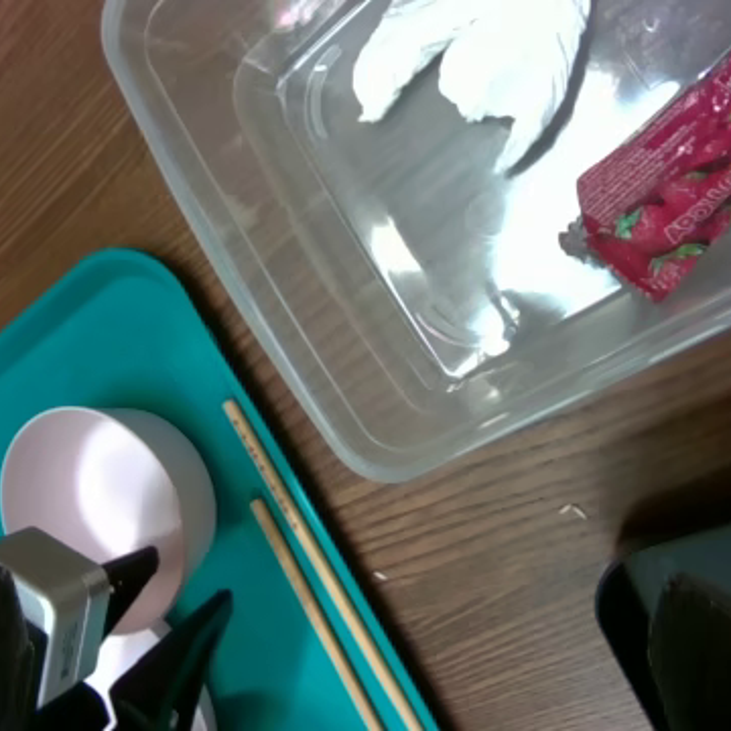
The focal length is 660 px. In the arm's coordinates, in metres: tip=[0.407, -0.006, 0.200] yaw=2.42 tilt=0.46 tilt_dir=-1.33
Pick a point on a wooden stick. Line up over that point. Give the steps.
Wooden stick: at (273, 480)
Where the gripper would land: (473, 422)
Gap right in the image ≈ -0.114 m
Gap up in the image ≈ -0.064 m
Image right, in the arm's axes = (cos(yaw), sin(yaw)) = (cos(2.42), sin(2.42)) = (-0.751, 0.661)
Image up, in the arm's axes = (-sin(yaw), cos(yaw)) = (-0.661, -0.751)
Move = gap right · image right + gap up · image up = -0.114 · (-0.751, 0.661) + (-0.064) · (-0.661, -0.751) = (0.128, -0.027) m
Target = tip + move = (0.407, -0.006) + (0.128, -0.027) = (0.535, -0.033) m
Distance to move = √(0.128² + (-0.027)²) = 0.131 m
Lined up to begin with (within 0.02 m)? 0.131 ≥ 0.02, so no
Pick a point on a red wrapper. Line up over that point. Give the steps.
Red wrapper: at (667, 191)
Where the gripper would land: (473, 422)
Gap right in the image ≈ 0.051 m
Gap up in the image ≈ 0.069 m
Image right, in the arm's axes = (cos(yaw), sin(yaw)) = (cos(2.42), sin(2.42)) = (-0.751, 0.661)
Image up, in the arm's axes = (-sin(yaw), cos(yaw)) = (-0.661, -0.751)
Move = gap right · image right + gap up · image up = 0.051 · (-0.751, 0.661) + 0.069 · (-0.661, -0.751) = (-0.084, -0.018) m
Target = tip + move = (0.407, -0.006) + (-0.084, -0.018) = (0.323, -0.024) m
Distance to move = √((-0.084)² + (-0.018)²) = 0.086 m
Lined up to begin with (within 0.02 m)? 0.086 ≥ 0.02, so no
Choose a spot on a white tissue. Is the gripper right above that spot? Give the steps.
White tissue: at (508, 41)
Where the gripper would land: (473, 422)
Gap right in the image ≈ -0.005 m, after correcting for the viewing angle (in raw pixels, the point is right of the landing spot)
Gap up in the image ≈ 0.125 m
Image right, in the arm's axes = (cos(yaw), sin(yaw)) = (cos(2.42), sin(2.42)) = (-0.751, 0.661)
Image up, in the arm's axes = (-sin(yaw), cos(yaw)) = (-0.661, -0.751)
Move = gap right · image right + gap up · image up = -0.005 · (-0.751, 0.661) + 0.125 · (-0.661, -0.751) = (-0.079, -0.097) m
Target = tip + move = (0.407, -0.006) + (-0.079, -0.097) = (0.328, -0.103) m
Distance to move = √((-0.079)² + (-0.097)²) = 0.125 m
Lined up (within 0.02 m)? 0.125 ≥ 0.02, so no
